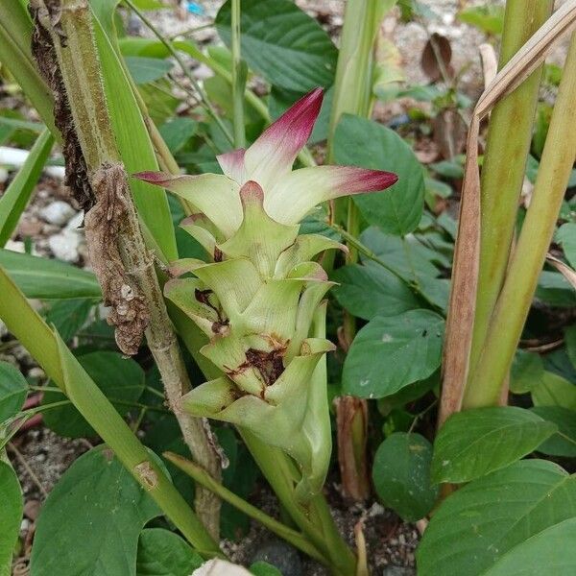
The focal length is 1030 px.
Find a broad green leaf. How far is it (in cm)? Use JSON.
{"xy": [133, 138], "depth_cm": 42.4}
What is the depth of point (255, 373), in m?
0.408
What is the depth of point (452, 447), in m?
0.462
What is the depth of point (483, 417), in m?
0.475
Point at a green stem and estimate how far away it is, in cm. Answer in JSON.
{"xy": [245, 506], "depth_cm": 49.1}
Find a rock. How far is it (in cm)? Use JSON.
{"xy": [58, 212], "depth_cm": 92.0}
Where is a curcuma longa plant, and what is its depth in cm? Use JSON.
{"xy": [265, 287], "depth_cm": 39.2}
